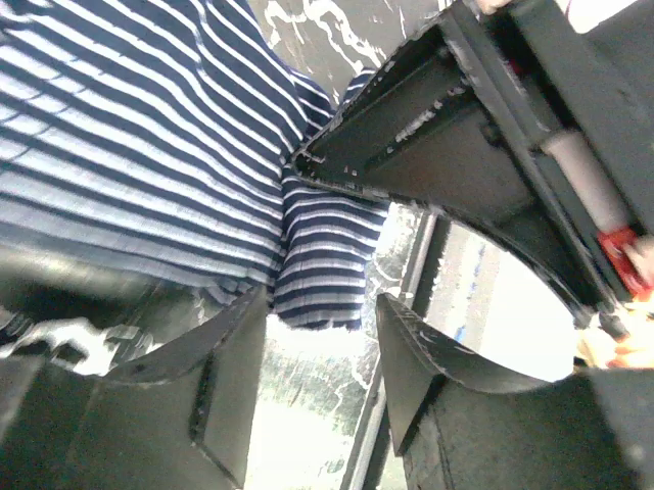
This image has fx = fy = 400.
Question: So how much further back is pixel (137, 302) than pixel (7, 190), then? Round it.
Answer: 0.03 meters

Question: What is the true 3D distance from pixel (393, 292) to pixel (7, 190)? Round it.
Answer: 0.21 meters

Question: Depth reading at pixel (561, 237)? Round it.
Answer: 0.11 meters

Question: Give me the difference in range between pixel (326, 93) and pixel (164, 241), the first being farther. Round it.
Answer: 0.06 meters

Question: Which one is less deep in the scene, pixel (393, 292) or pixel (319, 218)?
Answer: pixel (319, 218)

